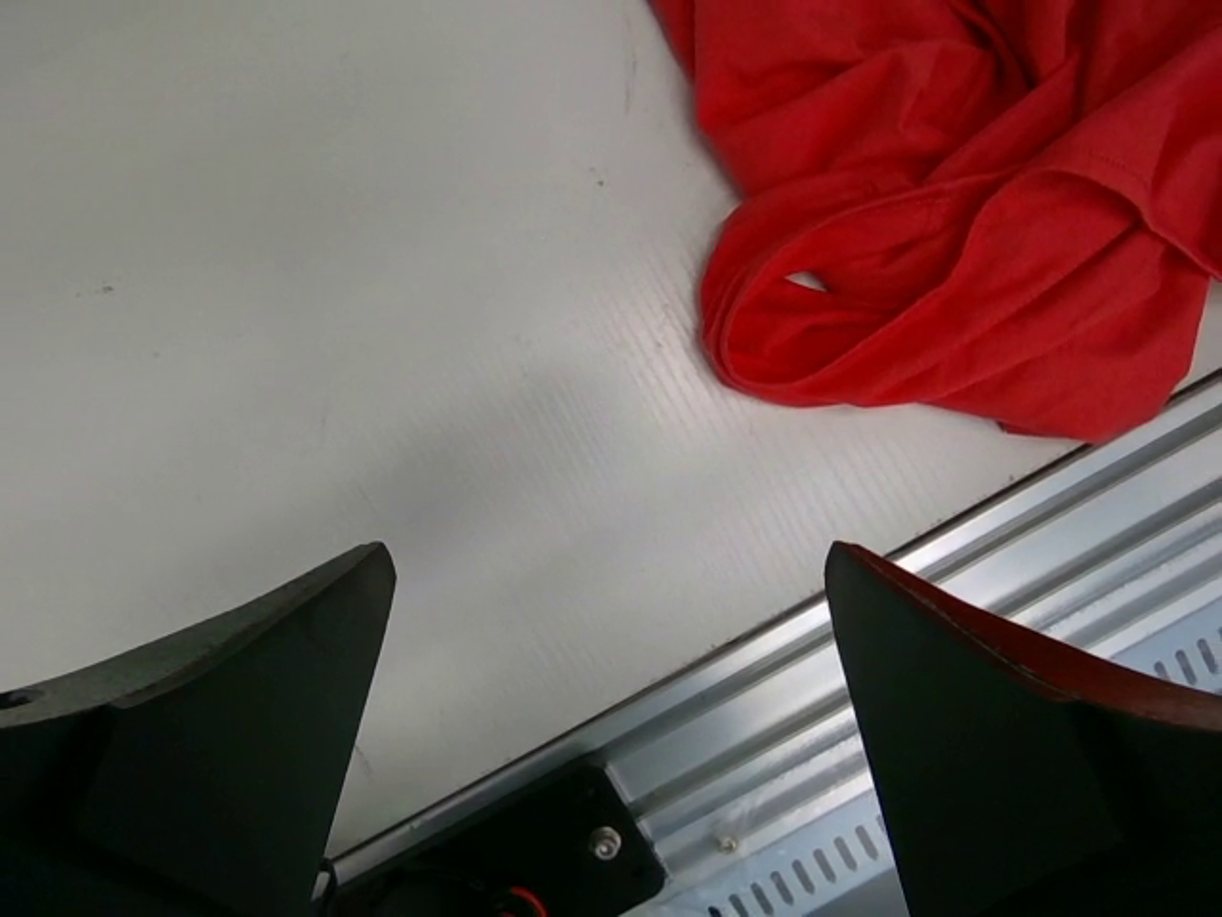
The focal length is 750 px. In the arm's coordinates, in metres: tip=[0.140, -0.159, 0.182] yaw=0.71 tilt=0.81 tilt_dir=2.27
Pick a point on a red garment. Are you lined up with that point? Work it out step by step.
Red garment: pixel (990, 172)
Where the gripper would land if it went straight down: (608, 479)
Gap right in the image ≈ 0.143 m
Gap up in the image ≈ 0.117 m
Image right, in the arm's axes = (cos(yaw), sin(yaw)) = (cos(0.71), sin(0.71)) = (0.758, 0.652)
Image up, in the arm's axes = (-sin(yaw), cos(yaw)) = (-0.652, 0.758)
Move = gap right × image right + gap up × image up = 0.143 × (0.758, 0.652) + 0.117 × (-0.652, 0.758) = (0.032, 0.182) m
Goal = tip + move = (0.140, -0.159) + (0.032, 0.182) = (0.172, 0.023) m
Length of the move = √(0.032² + 0.182²) = 0.185 m
Lined up (within 0.02 m)? 0.185 ≥ 0.02, so no
